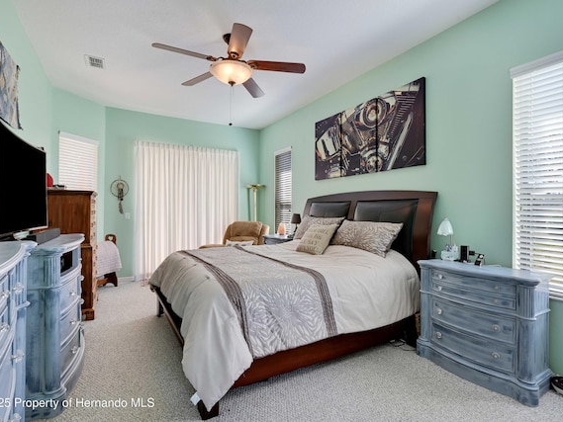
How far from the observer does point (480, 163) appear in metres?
2.50

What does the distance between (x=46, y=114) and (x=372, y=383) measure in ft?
15.7

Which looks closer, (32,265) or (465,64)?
(32,265)

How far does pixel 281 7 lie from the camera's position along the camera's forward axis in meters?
2.49

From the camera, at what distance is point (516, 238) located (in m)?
2.27

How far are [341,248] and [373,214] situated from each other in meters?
0.58

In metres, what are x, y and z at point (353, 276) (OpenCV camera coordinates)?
(0.58, 0.52, 2.34)

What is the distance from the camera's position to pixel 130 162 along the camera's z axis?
5.23 metres

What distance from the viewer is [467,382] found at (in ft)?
6.73

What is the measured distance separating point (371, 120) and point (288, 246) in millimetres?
1829

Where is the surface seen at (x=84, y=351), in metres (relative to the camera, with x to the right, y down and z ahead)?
(-1.64, 1.17, 2.54)

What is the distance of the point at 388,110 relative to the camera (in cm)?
331

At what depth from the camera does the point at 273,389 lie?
6.60 feet

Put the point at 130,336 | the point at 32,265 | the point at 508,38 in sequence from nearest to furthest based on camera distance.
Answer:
1. the point at 32,265
2. the point at 508,38
3. the point at 130,336

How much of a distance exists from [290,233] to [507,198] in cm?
339

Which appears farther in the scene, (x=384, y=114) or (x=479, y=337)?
(x=384, y=114)

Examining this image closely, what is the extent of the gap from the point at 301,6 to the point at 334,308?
2461mm

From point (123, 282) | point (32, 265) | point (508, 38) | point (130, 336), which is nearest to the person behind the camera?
point (32, 265)

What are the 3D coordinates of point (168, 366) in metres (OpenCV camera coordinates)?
(-0.88, 1.21, 2.35)

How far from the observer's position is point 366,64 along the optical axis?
3.47 metres

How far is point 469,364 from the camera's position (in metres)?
2.08

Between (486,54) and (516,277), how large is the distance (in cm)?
187

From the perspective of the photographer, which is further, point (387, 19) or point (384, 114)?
point (384, 114)
